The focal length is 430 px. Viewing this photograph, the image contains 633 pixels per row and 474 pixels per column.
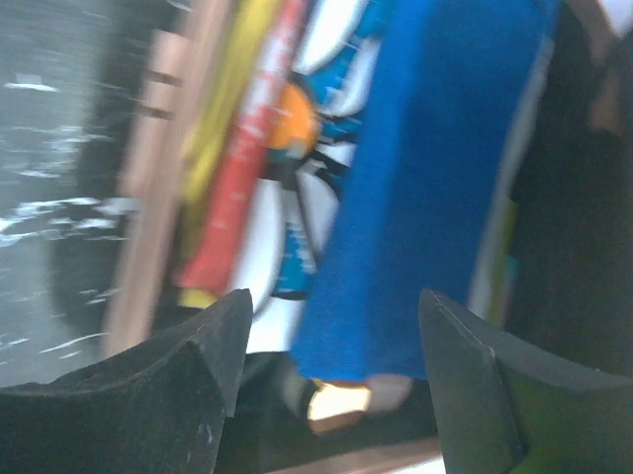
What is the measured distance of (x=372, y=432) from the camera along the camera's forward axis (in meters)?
0.33

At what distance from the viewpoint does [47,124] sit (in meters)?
0.26

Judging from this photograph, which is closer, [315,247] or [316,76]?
[316,76]

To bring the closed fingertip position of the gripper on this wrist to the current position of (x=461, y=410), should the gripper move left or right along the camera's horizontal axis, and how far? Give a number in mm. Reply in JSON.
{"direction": "right", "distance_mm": 27}

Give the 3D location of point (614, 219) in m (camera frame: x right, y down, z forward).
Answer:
(0.293, -0.017, 0.402)

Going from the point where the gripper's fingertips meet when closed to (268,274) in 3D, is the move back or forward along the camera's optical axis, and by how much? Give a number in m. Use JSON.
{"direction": "forward", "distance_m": 0.094}

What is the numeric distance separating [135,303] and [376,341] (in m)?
0.16

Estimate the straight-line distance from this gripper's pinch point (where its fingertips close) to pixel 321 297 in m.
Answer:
0.11

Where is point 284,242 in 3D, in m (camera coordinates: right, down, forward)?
(-0.018, 0.003, 0.243)

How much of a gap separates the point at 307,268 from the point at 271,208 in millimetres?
41

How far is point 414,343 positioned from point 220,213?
0.17 m

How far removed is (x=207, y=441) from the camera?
0.330ft

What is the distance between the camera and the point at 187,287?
0.25 m

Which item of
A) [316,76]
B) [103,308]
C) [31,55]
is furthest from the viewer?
[103,308]

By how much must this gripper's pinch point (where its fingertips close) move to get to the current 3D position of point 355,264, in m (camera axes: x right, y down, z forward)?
(0.018, -0.004, 0.116)

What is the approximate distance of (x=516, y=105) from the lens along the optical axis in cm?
31.8

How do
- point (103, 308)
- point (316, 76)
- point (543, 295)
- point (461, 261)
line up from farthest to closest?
point (543, 295) → point (461, 261) → point (103, 308) → point (316, 76)

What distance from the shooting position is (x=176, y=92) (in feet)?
0.65

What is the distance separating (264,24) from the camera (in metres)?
0.24

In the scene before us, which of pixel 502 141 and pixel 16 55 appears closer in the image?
pixel 16 55

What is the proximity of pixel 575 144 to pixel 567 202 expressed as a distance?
5.9 cm

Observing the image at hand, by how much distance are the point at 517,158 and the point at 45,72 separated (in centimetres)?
32.9

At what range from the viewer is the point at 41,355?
27.7 cm

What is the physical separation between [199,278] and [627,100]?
42.4 centimetres

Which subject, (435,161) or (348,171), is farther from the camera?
(435,161)

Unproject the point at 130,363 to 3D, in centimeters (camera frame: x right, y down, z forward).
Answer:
(-3.5, 2.4, 8.3)

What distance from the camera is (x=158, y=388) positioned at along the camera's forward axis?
0.247 feet
